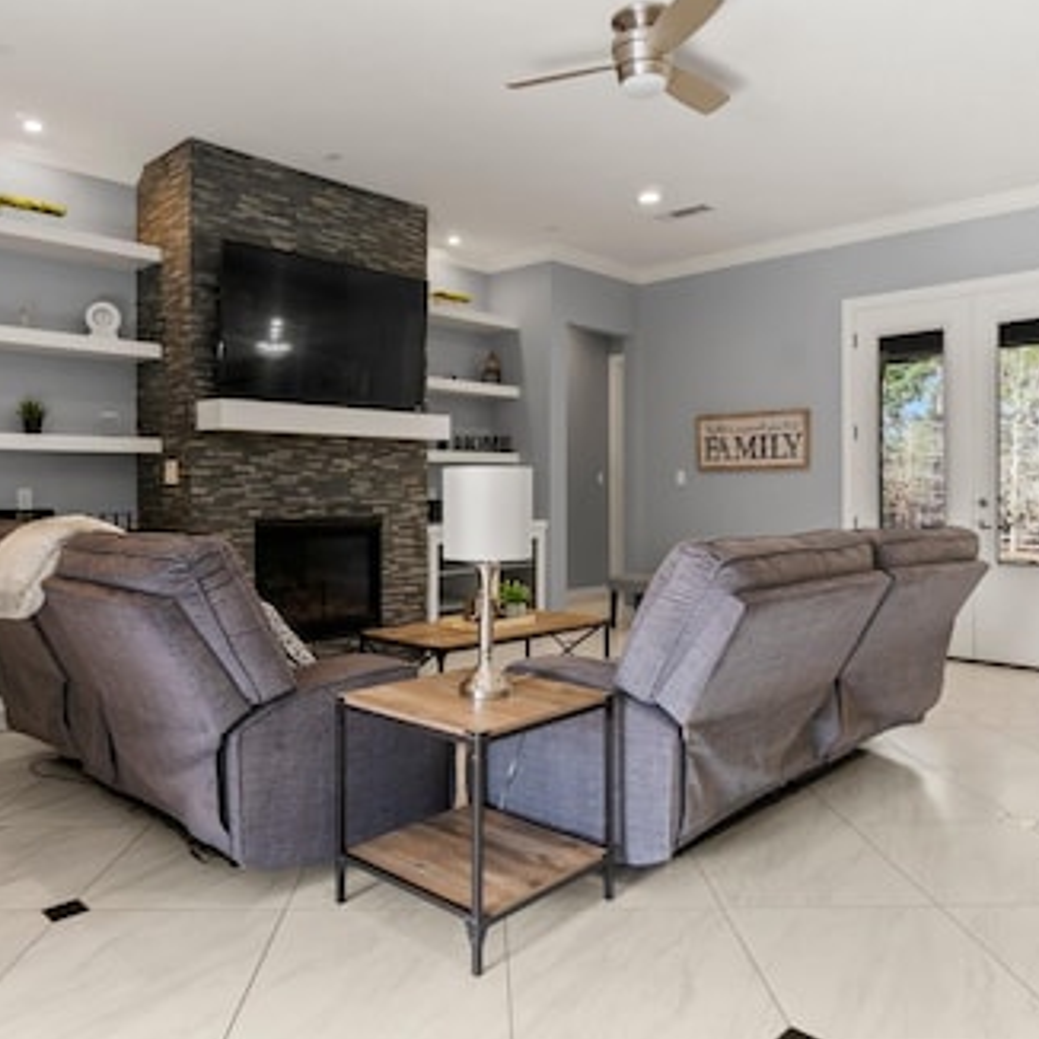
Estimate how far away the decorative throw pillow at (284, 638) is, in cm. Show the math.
Endpoints: (260, 604), (313, 664)
Actual size ≈ 25.2 cm
Size in pixels = √((313 - 260)² + (664 - 604)²) = 80 px
Focal length ≈ 900 px
Distance from the camera = focal length × actual size / size in pixels = 900 × 25.2 / 80 = 283.5 cm
